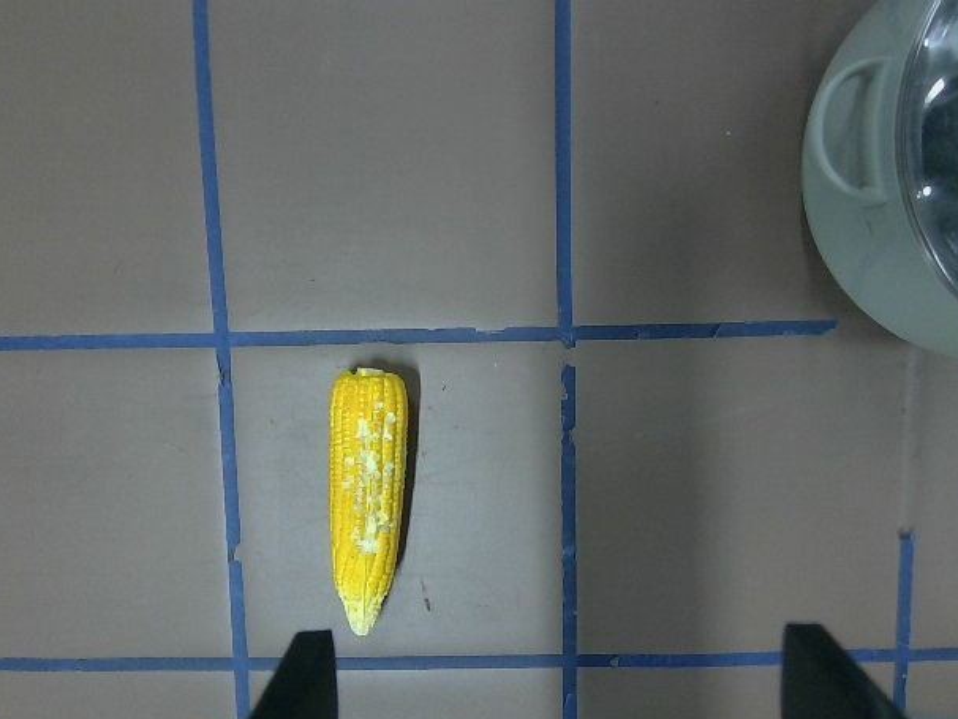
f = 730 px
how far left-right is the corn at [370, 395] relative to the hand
The left/right displacement of the corn at [370, 395] relative to the tool tip is 9.4 cm to the left.
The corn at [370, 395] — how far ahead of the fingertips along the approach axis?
For the fingertips to be even with the corn at [370, 395], the arm must advance 31.6 cm.
